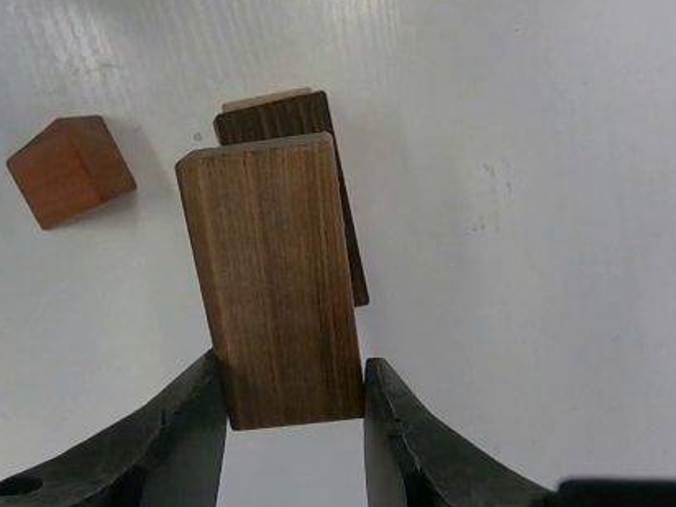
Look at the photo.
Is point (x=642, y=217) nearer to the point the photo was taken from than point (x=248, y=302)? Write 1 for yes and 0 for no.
0

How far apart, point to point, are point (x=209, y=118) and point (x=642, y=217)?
0.171 meters

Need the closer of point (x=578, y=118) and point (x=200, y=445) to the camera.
point (x=200, y=445)

